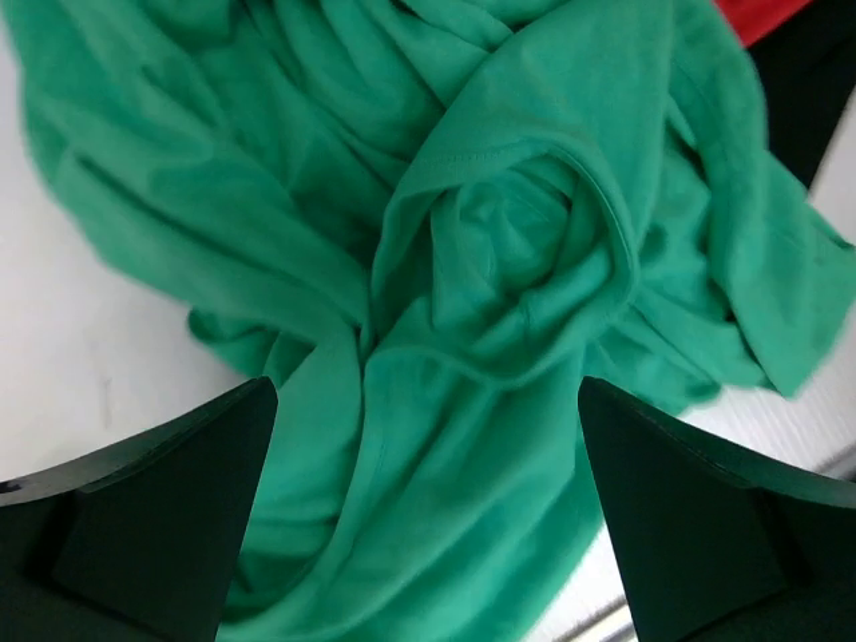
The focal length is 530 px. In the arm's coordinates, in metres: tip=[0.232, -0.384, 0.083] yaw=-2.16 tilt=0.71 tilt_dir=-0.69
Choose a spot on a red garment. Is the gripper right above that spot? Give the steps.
Red garment: at (756, 26)
Where the gripper would land: (416, 355)
Offset right in the image ≈ 0.127 m
Offset up in the image ≈ 0.119 m
Image right, in the arm's axes = (cos(yaw), sin(yaw)) = (cos(-2.16), sin(-2.16)) = (-0.556, -0.831)
Image up, in the arm's axes = (-sin(yaw), cos(yaw)) = (0.831, -0.556)
Move = offset right × image right + offset up × image up = 0.127 × (-0.556, -0.831) + 0.119 × (0.831, -0.556) = (0.028, -0.172) m
New position = tip + move = (0.232, -0.384) + (0.028, -0.172) = (0.260, -0.556) m
Distance to move = √(0.028² + (-0.172)²) = 0.174 m
Lined up (within 0.02 m)? 0.174 ≥ 0.02, so no
